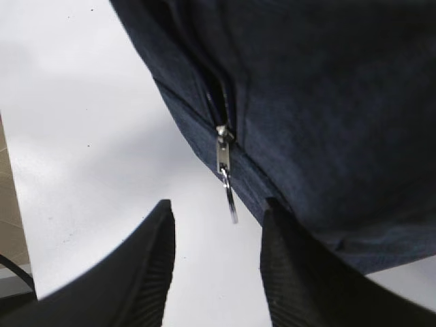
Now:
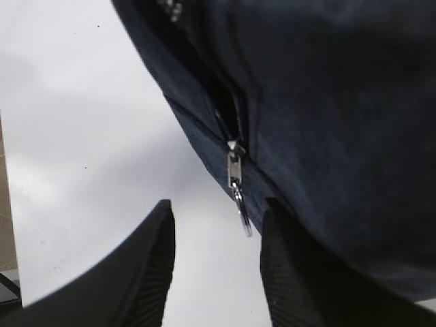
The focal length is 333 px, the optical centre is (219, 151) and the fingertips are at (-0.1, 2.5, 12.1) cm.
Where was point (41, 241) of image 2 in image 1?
[48, 217]
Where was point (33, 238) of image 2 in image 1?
[40, 214]
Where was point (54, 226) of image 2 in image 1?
[61, 203]
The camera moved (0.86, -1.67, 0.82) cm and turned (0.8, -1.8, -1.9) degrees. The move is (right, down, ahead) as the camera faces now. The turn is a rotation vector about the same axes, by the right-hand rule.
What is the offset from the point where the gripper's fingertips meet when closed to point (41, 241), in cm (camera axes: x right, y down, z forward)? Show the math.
Same point in image 1: (48, 217)
Lens distortion: small
Corrected for the turn = (48, 217) rotated by (-0.8, 1.8, 1.9) degrees = (58, 215)
Disparity in y = 215 - 241 = -26 px
Pixels from centre = 215 - 151 = 64 px
Depth = (focal length · move down - pixels from centre · move ahead) / disparity = (333 · (-1.67) - 64 · 0.82) / (-26) = (-556.11 - 52.48) / (-26) = -608.59 / (-26) = 23.4 cm
Right of the camera = (x - centre x) · depth / focal length = (41 - 219) · 23.4 / 333 = -12.5 cm
Down from the camera = (y - centre y) · depth / focal length = (241 - 151) · 23.4 / 333 = 6.3 cm
Offset = (right, down, depth) - fingertips = (-12.5, 6.3, 23.4) - (-0.1, 2.5, 12.1) = (-12.4, 3.8, 11.3) cm
Between the fingers? no
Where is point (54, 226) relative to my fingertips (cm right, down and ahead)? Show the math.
Same point in image 1: (61, 203)
Lens distortion: small
Corrected for the turn = (61, 203) rotated by (-0.8, 1.8, 1.9) degrees = (72, 202)
Disparity in y = 202 - 226 = -24 px
Pixels from centre = 202 - 151 = 51 px
Depth = (focal length · move down - pixels from centre · move ahead) / disparity = (333 · (-1.67) - 51 · 0.82) / (-24) = (-556.11 - 41.82) / (-24) = -597.93 / (-24) = 24.9 cm
Right of the camera = (x - centre x) · depth / focal length = (54 - 219) · 24.9 / 333 = -12.3 cm
Down from the camera = (y - centre y) · depth / focal length = (226 - 151) · 24.9 / 333 = 5.6 cm
Offset = (right, down, depth) - fingertips = (-12.3, 5.6, 24.9) - (-0.1, 2.5, 12.1) = (-12.2, 3.1, 12.8) cm
Between the fingers? no
